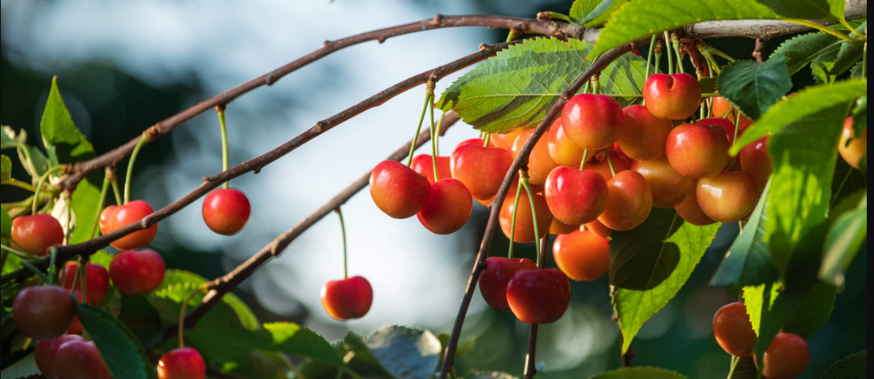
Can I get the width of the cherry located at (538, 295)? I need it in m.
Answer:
0.022 m
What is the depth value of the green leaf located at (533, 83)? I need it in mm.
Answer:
276 mm
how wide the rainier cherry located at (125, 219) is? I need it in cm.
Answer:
2.3 cm
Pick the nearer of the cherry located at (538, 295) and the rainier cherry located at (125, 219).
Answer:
the cherry
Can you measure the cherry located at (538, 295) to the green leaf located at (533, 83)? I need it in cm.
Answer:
7.8 cm
